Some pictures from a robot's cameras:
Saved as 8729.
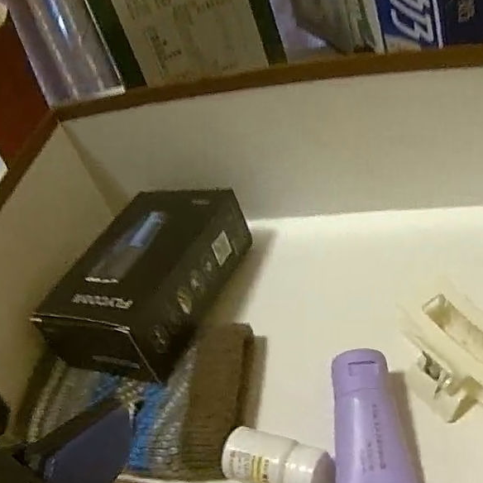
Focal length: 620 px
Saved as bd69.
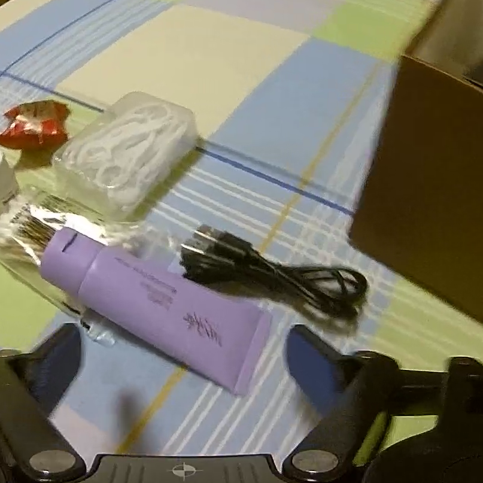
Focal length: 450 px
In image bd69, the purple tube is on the left.
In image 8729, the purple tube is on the right.
